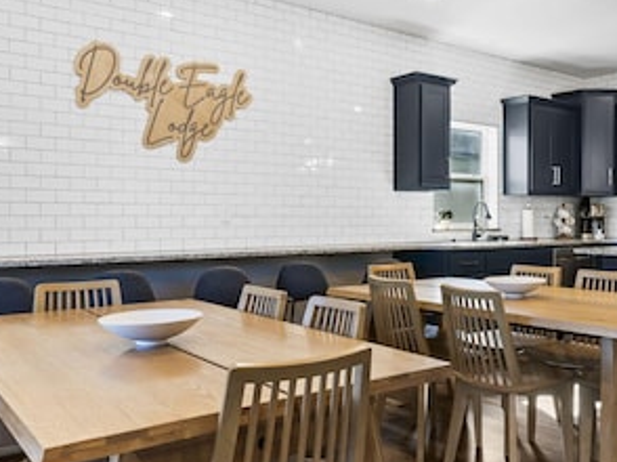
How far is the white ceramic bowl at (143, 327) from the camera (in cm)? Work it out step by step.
Opposite edges: (99, 325), (202, 314)
Physical span: about 33.8 cm
Span in pixels = sqrt((202 - 99)^2 + (325 - 314)^2) = 104 px
Focal length: about 690 px
Depth = focal length * physical span / span in pixels = 690 * 33.8 / 104 = 224.2 cm
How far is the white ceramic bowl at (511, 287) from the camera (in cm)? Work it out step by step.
Opposite edges: (486, 283), (544, 279)
Physical span: about 29.5 cm
Span in pixels = sqrt((544 - 486)^2 + (283 - 279)^2) = 58 px
Depth = focal length * physical span / span in pixels = 690 * 29.5 / 58 = 350.9 cm
